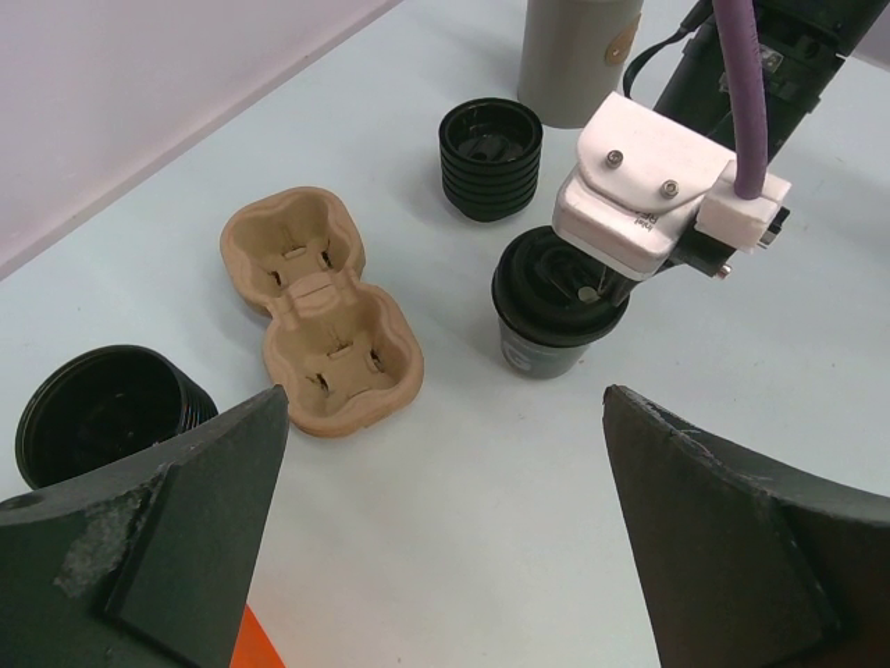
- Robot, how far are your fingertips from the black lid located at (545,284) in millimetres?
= 220
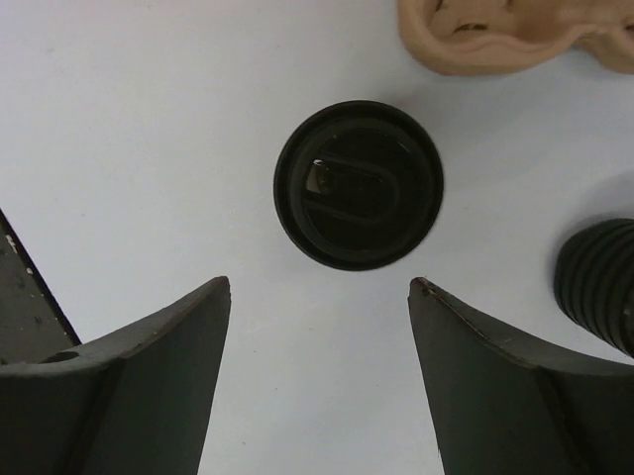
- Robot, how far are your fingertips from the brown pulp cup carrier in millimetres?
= 182
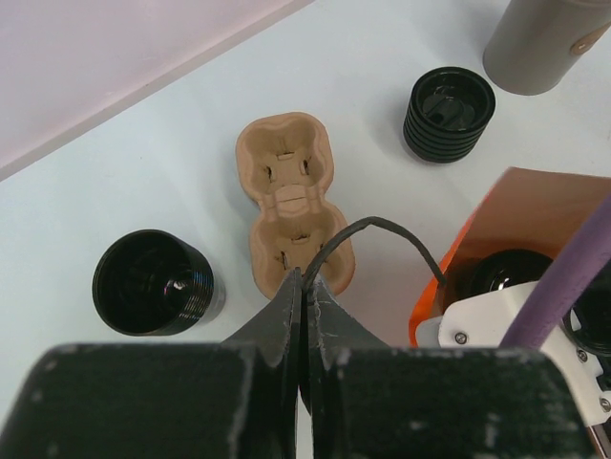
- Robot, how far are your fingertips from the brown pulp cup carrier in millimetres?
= 327
